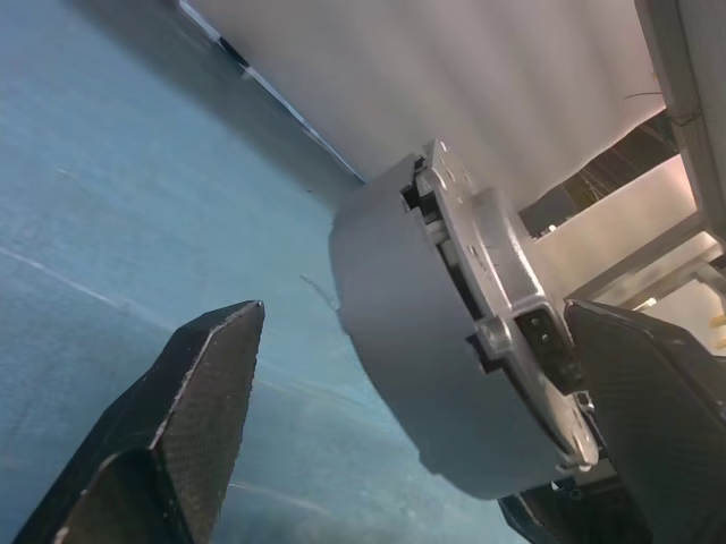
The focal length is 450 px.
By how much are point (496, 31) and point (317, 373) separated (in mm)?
543

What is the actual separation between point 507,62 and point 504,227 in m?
0.616

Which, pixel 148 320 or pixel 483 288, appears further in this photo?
pixel 148 320

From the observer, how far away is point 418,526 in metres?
0.244

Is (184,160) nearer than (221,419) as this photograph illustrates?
No

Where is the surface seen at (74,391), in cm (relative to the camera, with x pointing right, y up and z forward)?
(-9.4, -3.7, 14.4)

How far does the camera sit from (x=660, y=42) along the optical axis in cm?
37.3

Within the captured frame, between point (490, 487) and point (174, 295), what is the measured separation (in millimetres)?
169

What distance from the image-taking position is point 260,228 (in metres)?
0.327

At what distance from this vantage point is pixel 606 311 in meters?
0.085

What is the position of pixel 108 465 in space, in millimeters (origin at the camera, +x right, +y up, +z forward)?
(-32, -24, 56)

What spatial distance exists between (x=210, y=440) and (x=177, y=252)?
18.0 centimetres

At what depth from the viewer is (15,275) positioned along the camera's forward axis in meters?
0.153

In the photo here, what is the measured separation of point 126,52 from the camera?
33.7 centimetres

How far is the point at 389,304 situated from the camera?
0.299 ft

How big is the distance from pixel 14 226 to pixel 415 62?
0.560 meters

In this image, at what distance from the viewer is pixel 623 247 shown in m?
0.906

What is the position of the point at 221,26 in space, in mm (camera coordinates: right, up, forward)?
(-177, 315, 550)

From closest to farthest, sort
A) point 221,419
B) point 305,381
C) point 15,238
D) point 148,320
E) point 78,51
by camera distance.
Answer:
point 221,419
point 15,238
point 148,320
point 305,381
point 78,51

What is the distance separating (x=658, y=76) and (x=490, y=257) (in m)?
0.427

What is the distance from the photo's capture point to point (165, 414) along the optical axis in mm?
62

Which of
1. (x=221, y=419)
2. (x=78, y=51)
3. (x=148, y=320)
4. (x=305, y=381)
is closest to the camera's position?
(x=221, y=419)

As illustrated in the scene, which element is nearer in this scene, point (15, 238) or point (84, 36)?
point (15, 238)
